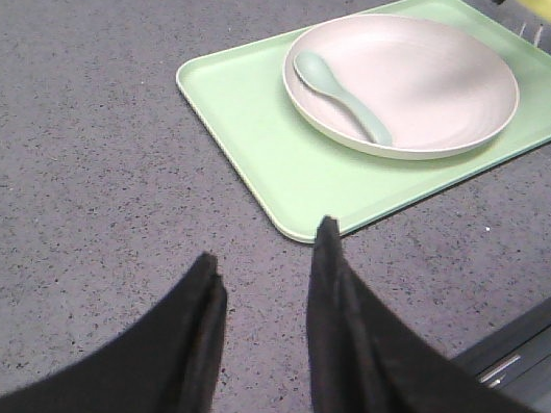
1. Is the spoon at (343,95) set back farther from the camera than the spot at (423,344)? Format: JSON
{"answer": true}
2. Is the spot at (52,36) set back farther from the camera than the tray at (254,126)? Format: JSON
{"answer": true}
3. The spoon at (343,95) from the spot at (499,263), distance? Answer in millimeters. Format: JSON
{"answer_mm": 213}
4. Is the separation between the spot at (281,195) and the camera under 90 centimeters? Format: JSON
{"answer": true}
